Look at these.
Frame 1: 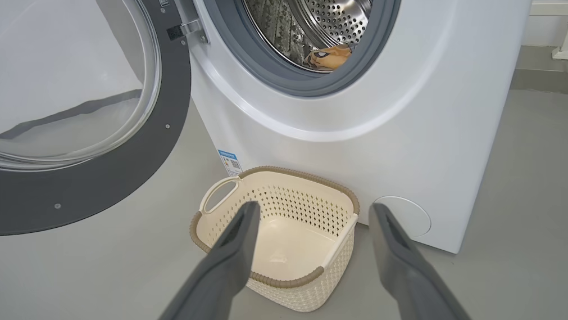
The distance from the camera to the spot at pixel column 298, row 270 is 519 millimeters.
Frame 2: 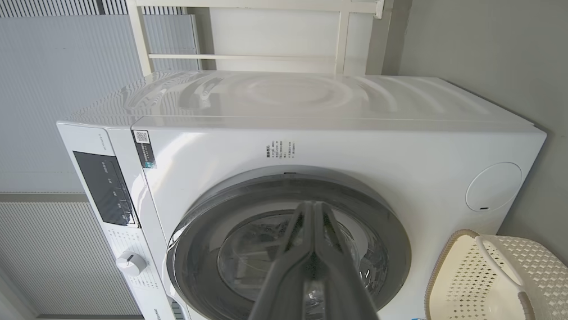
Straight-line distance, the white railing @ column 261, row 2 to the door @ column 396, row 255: 958 millimeters.
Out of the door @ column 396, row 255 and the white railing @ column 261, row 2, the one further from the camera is the white railing.
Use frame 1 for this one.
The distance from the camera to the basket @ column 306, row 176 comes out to 531 millimeters.
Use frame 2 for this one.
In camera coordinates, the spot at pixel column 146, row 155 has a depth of 447 millimeters.
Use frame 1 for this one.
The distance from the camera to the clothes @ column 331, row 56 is 502 millimeters.
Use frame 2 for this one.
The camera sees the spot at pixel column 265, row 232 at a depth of 519 millimeters.
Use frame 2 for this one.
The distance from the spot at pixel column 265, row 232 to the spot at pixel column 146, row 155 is 239 millimeters.
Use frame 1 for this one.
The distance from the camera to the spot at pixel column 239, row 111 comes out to 546 millimeters.
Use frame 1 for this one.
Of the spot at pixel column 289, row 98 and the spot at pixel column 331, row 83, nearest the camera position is the spot at pixel column 331, row 83.
